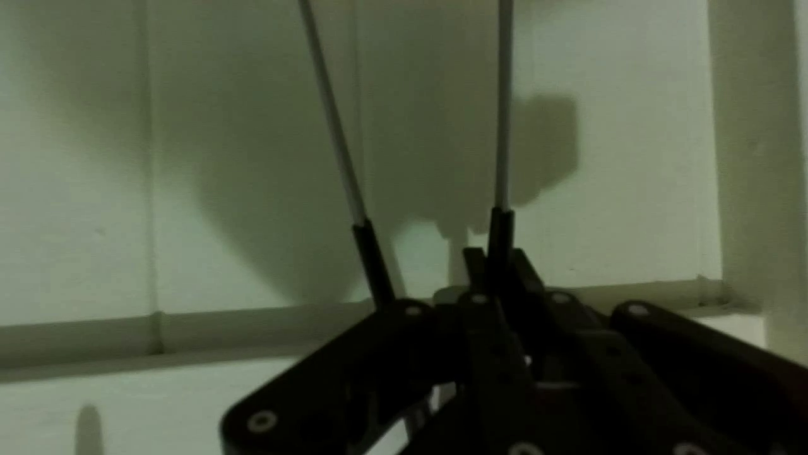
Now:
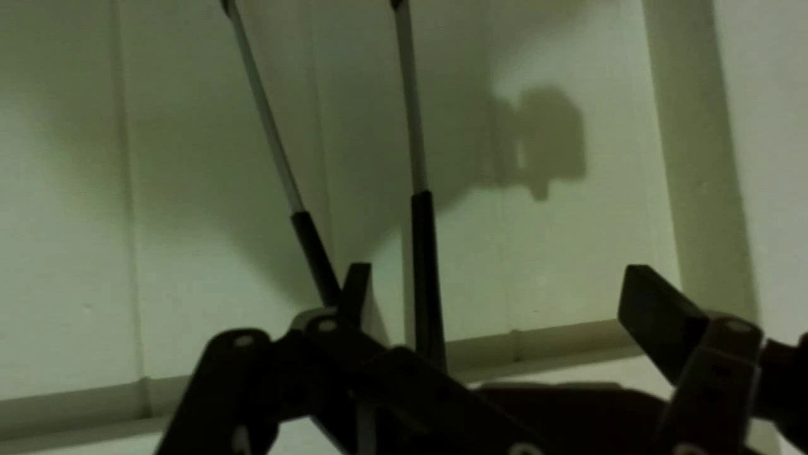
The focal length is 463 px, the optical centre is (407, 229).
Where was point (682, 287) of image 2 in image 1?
[721, 253]
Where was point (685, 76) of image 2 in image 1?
[749, 27]
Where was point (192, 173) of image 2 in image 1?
[216, 94]
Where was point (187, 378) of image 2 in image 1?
[203, 315]
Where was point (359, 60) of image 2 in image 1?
out of view
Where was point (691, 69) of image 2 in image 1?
[756, 20]
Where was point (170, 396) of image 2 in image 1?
[185, 333]
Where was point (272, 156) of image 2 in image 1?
[304, 82]
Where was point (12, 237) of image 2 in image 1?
[17, 151]
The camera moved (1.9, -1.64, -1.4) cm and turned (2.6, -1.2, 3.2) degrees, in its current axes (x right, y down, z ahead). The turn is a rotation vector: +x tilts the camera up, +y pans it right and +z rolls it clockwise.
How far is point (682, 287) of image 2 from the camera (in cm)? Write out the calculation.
In image 1: (721, 253)
Lens distortion: small
Without the rotation = (721, 253) rotated by (-2.6, 1.2, -3.2) degrees = (738, 256)
Shift in x = 738 − 682 = 56 px
Pixels from centre = 738 − 407 = 331 px
Depth = (focal length × move right − pixels from centre × move ahead) ÷ shift = (463 × 1.9 − 331 × (-1.4)) ÷ 56 = (879.7 − (-463.4)) ÷ 56 = 1343.1 ÷ 56 = 24.0 cm
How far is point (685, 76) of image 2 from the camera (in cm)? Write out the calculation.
In image 1: (749, 27)
Lens distortion: small
Without the rotation = (749, 27) rotated by (-2.6, 1.2, -3.2) degrees = (746, 30)
Shift in x = 746 − 685 = 61 px
Pixels from centre = 746 − 407 = 339 px
Depth = (focal length × move right − pixels from centre × move ahead) ÷ shift = (463 × 1.9 − 339 × (-1.4)) ÷ 61 = (879.7 − (-474.6)) ÷ 61 = 1354.3 ÷ 61 = 22.2 cm
